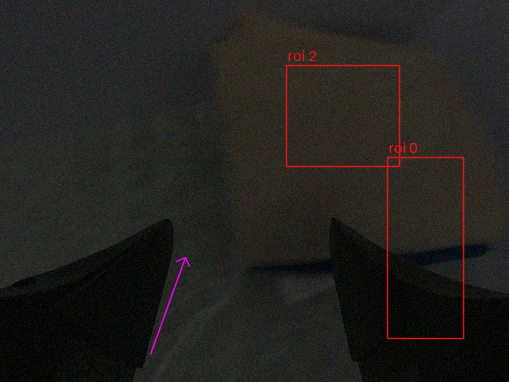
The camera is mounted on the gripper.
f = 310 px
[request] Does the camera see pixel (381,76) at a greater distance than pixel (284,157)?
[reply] Yep
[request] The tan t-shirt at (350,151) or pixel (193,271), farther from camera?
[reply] Pixel (193,271)
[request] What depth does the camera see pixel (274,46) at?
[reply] 276 mm
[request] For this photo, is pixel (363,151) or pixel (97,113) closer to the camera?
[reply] Pixel (363,151)
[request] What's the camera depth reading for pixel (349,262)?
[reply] 115 mm
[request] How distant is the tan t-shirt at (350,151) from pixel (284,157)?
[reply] 59 mm
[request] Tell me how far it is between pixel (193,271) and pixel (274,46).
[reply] 229 mm
